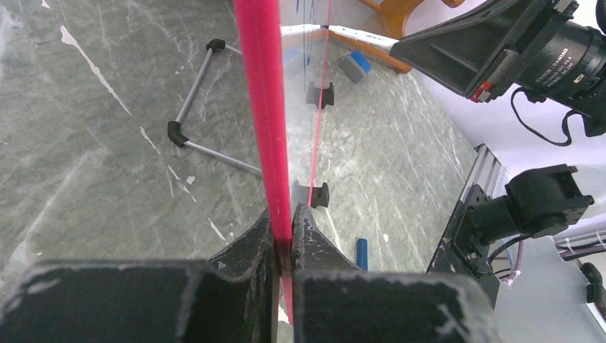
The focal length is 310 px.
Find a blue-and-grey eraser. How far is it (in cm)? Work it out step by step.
Position in the image: (354, 64)
Edge pixels: (347, 55), (364, 76)
Apparent size = sqrt((364 - 347)**2 + (76 - 55)**2) = 27 px
Real size ~ 4.3 cm
Distance = focal length * real size / apparent size = 310 * 4.3 / 27 = 49.4 cm
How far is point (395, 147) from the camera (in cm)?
49.1
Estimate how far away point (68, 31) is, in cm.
26.8
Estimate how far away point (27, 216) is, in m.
0.20
